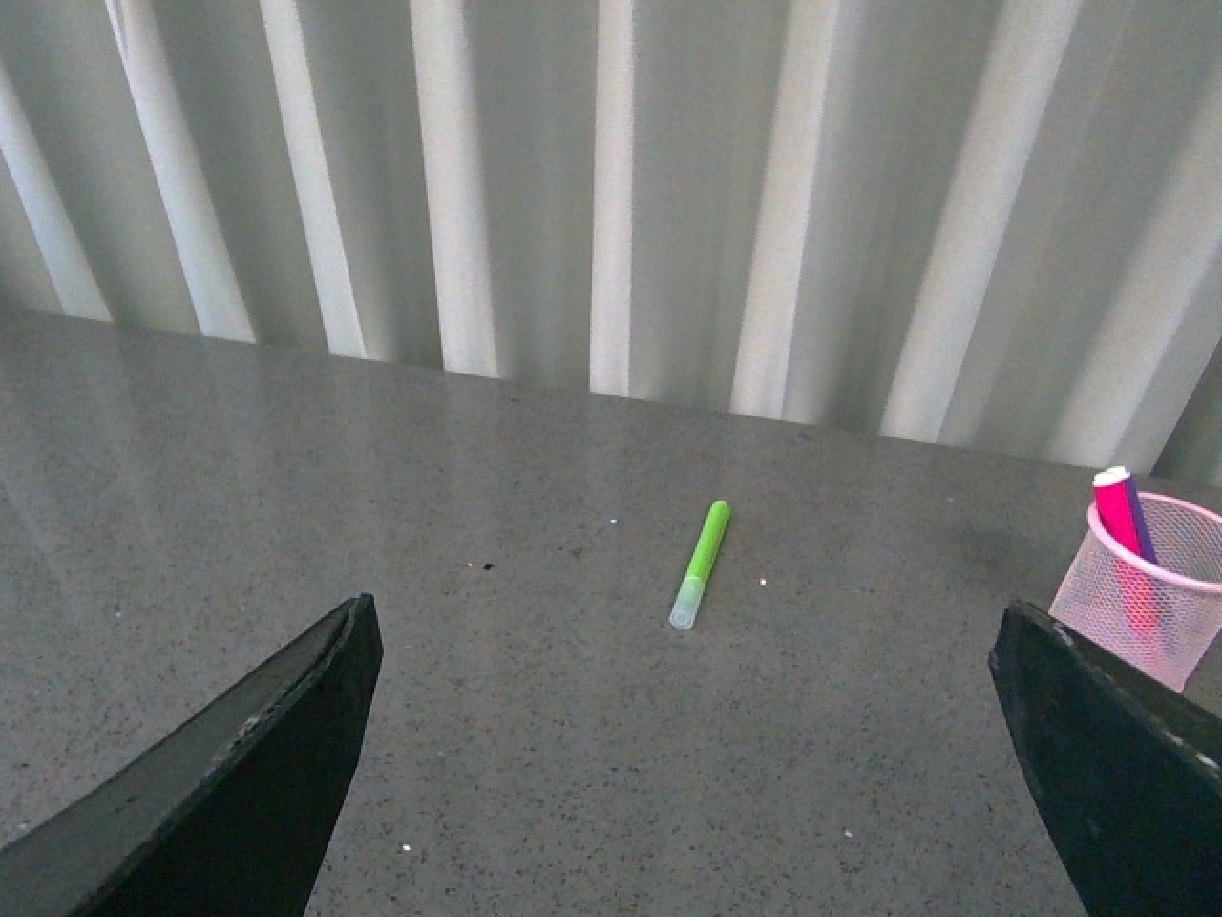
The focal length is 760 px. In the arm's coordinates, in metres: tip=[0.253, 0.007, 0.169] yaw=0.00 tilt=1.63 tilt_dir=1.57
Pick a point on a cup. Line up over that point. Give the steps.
Cup: at (1158, 597)
Going straight down, the gripper lands: below the picture
Error right in the picture ≈ 0.296 m
Error up in the picture ≈ 0.254 m
Picture right, in the arm's axes = (cos(yaw), sin(yaw)) = (cos(0.00), sin(0.00)) = (1.000, 0.000)
Picture up, in the arm's axes = (-sin(yaw), cos(yaw)) = (0.000, 1.000)
Move = error right × picture right + error up × picture up = 0.296 × (1.000, 0.000) + 0.254 × (0.000, 1.000) = (0.296, 0.254) m
Goal = tip + move = (0.253, 0.007) + (0.296, 0.254) = (0.549, 0.261) m
Length of the move = √(0.296² + 0.254²) = 0.390 m
Lined up before moving (within 0.02 m)? 0.390 ≥ 0.02, so no
